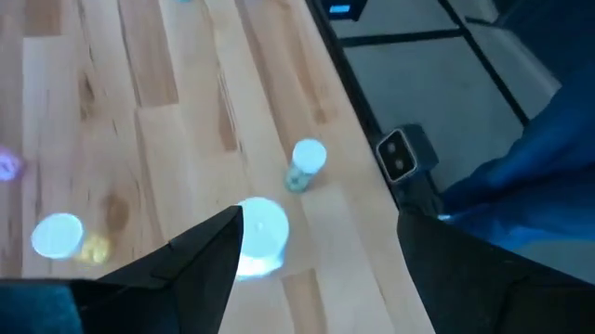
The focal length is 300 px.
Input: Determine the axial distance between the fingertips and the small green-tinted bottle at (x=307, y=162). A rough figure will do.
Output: Roughly 5 in
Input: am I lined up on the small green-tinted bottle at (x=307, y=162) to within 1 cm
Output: No
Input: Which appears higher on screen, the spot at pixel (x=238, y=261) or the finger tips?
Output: The finger tips
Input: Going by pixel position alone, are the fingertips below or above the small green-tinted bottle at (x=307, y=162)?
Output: Below
